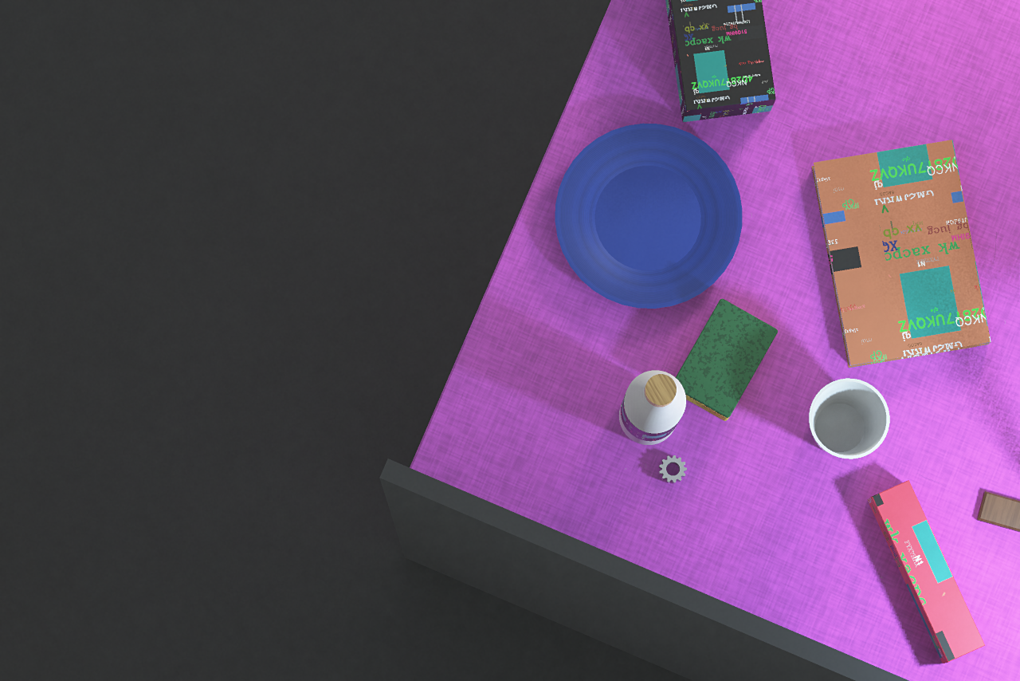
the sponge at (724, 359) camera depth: 3.3 meters
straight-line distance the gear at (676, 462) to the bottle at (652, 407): 0.2 meters
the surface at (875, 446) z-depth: 3.3 meters
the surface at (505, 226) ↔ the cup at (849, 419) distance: 1.1 meters
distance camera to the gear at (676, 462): 3.3 meters
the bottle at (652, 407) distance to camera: 3.2 meters
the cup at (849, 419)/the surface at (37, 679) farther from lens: the surface at (37, 679)
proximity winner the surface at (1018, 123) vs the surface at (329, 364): the surface at (1018, 123)
